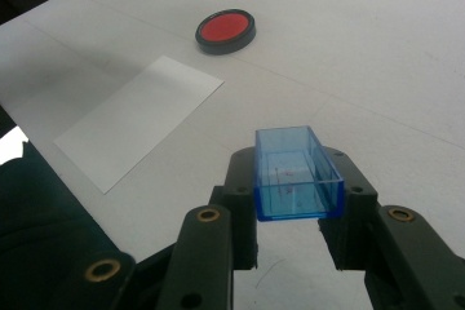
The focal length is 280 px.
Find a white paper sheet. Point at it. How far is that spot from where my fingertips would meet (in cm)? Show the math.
Where the fingertips would meet: pixel (283, 171), depth ≈ 11.2 cm
White paper sheet: pixel (122, 129), depth ≈ 26.9 cm
Forward = object depth - fingertip depth = 26.9 - 11.2 = 15.7 cm
Right of the fingertips ≈ -14.3 cm
Down from the fingertips ≈ -3.0 cm
Distance = sqrt(forward^2 + right^2 + down^2) = sqrt(15.7^2 + (-14.3)^2 + (-3.0)^2) = 21.4 cm
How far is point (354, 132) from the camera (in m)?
0.216
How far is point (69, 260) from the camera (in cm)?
20.0
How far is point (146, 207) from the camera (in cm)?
21.4
